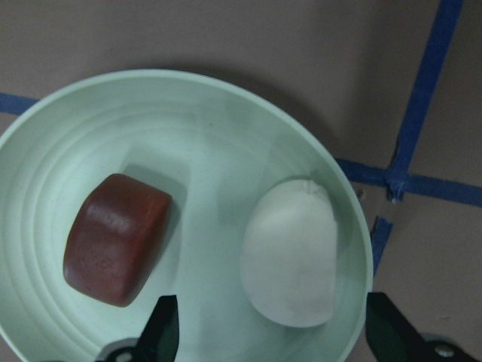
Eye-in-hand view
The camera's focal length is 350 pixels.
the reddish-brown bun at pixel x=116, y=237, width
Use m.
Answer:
Approx. 0.041 m.
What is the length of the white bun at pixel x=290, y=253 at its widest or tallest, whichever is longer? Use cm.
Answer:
Approx. 6.8 cm.
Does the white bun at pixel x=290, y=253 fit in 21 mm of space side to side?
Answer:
Nope.
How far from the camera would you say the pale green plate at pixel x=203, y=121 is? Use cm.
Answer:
Approx. 16.8 cm.
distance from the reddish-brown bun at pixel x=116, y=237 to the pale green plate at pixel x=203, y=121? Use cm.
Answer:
Approx. 6.6 cm.
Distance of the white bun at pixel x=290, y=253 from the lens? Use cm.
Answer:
Approx. 15.4 cm.
